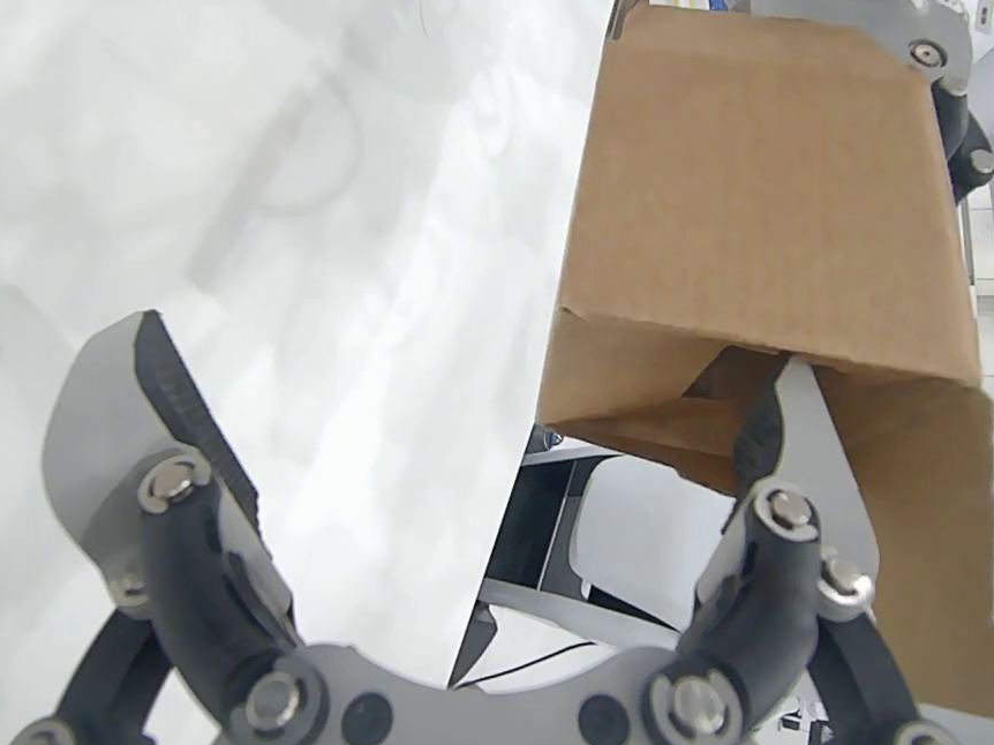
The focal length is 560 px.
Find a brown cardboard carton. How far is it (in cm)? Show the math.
Position in the image: (762, 197)
Edge pixels: (554, 323), (966, 288)
Apparent size = sqrt((966 - 554)^2 + (323 - 288)^2) = 413 px
Physical size ≈ 7.8 cm
Distance = focal length * physical size / apparent size = 560 * 7.8 / 413 = 10.6 cm
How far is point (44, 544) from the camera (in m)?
0.163
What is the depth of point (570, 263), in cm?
10.9
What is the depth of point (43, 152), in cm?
15.8
